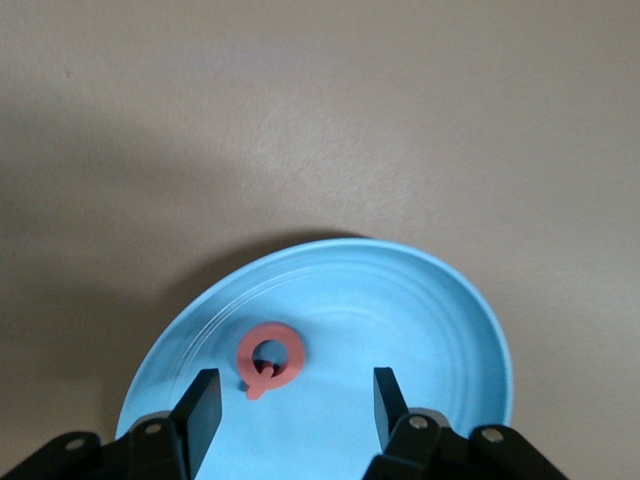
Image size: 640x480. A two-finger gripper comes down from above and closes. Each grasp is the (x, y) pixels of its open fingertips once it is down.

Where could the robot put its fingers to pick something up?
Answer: [[214, 376], [322, 336]]

